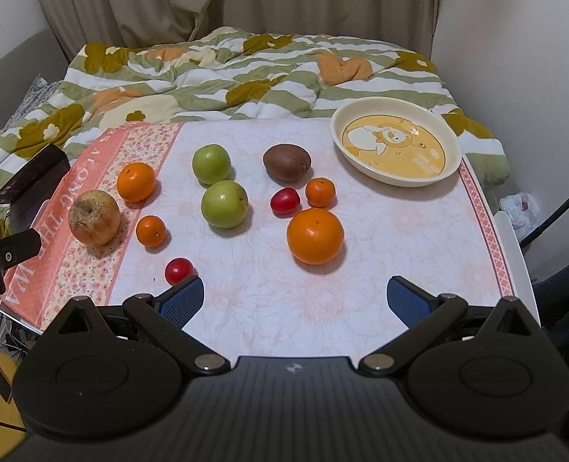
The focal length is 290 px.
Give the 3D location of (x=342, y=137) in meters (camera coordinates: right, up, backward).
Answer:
(0.086, 0.139, -0.408)

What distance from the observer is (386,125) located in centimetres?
42.8

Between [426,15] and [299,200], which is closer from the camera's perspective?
[299,200]

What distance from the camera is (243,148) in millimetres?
415

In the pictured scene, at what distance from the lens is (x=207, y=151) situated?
0.352m

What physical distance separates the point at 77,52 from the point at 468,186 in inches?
77.08

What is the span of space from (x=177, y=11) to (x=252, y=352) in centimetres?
150.5

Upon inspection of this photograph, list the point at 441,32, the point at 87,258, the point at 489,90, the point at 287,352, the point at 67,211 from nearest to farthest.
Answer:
the point at 287,352, the point at 87,258, the point at 67,211, the point at 489,90, the point at 441,32

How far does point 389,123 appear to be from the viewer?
16.97 inches

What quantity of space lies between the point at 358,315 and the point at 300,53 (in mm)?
1072

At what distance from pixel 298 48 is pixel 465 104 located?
741 millimetres

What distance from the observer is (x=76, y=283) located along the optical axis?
0.297m

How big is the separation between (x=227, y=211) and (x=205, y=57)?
1.019 metres

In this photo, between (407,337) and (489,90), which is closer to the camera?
(407,337)

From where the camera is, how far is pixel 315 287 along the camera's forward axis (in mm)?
291

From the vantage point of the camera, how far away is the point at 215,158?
35.0 cm

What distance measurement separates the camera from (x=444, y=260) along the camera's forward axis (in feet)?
0.970

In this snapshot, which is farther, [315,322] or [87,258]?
[87,258]

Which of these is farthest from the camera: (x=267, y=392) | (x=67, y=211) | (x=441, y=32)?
(x=441, y=32)

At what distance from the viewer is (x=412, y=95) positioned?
0.794 m

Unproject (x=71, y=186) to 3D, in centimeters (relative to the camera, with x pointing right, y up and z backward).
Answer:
(-36.2, 6.8, -38.6)

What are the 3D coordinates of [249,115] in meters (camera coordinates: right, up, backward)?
(-0.092, 0.296, -0.699)

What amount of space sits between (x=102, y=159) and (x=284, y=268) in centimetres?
37.9
